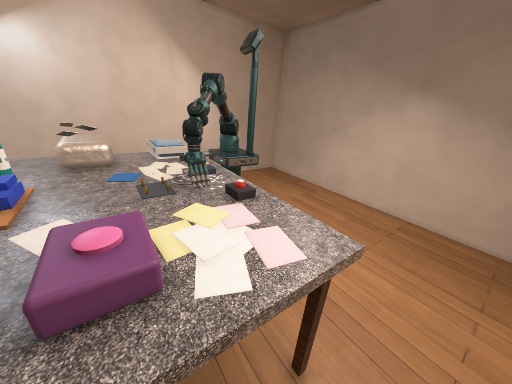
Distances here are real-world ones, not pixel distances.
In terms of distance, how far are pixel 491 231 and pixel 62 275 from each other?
3.009 metres

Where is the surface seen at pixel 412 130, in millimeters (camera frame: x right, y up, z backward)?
(1761, 692, -2255)

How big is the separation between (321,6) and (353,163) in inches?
80.29

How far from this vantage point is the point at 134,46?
7.788 ft

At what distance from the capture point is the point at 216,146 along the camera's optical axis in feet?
11.240

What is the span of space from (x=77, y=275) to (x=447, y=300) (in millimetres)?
2035

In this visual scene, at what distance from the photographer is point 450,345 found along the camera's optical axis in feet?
3.635

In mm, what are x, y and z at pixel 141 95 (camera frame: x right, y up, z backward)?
(-1473, 1241, -2576)

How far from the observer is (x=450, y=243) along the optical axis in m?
2.057

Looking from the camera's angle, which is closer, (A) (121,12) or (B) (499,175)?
(B) (499,175)

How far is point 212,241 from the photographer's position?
612 mm

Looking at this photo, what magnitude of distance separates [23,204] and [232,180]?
83.7 centimetres

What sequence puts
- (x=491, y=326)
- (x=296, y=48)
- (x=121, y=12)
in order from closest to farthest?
(x=491, y=326), (x=121, y=12), (x=296, y=48)

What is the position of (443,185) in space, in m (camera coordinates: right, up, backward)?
(1.984, 0.069, -2.120)

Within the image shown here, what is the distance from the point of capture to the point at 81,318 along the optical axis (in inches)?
13.99

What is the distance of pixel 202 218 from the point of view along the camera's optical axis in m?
0.733

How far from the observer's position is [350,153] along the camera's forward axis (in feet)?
9.446

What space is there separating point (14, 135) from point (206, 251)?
9.517 feet

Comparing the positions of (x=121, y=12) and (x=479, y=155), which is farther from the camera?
(x=121, y=12)

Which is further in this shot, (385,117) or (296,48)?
(296,48)

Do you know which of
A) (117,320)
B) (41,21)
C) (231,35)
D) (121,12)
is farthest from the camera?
(231,35)

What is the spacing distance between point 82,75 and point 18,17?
55.7cm

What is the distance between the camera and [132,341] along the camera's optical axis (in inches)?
13.72
